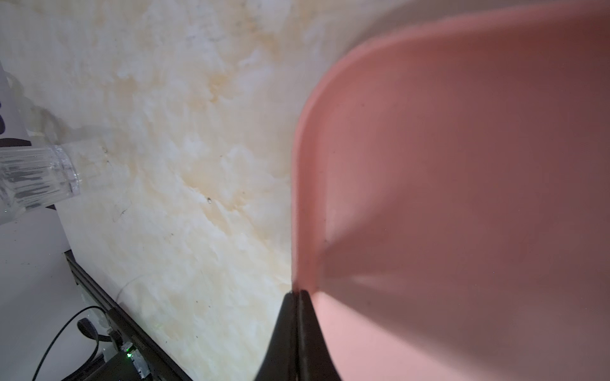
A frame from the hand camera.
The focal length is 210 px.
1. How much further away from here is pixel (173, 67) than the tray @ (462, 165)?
about 0.057 meters
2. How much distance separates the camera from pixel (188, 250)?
about 0.165 meters
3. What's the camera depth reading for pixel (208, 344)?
about 0.194 meters
